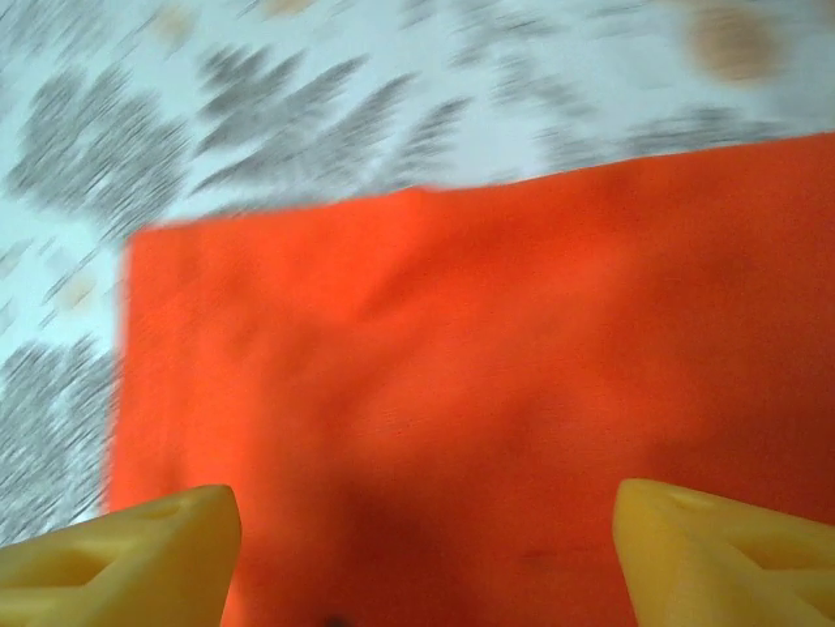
The estimated depth of the orange cloth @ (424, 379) from the camera is 134 millimetres.
